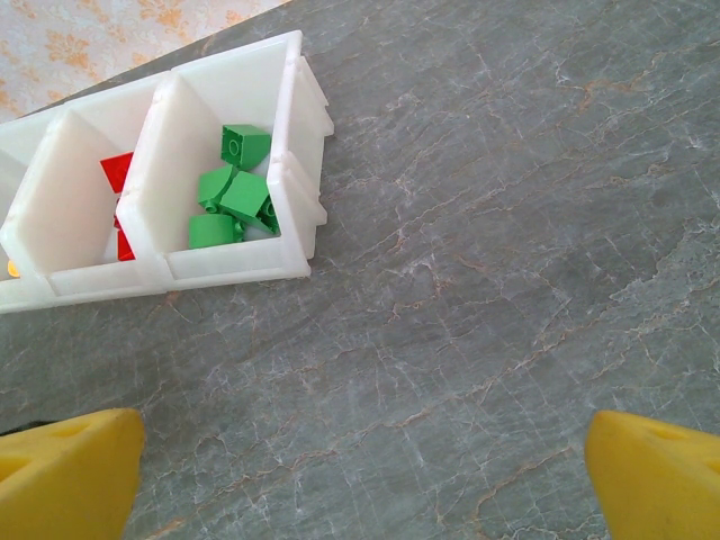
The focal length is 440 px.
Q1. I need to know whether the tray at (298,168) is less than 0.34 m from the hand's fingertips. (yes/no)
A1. Yes.

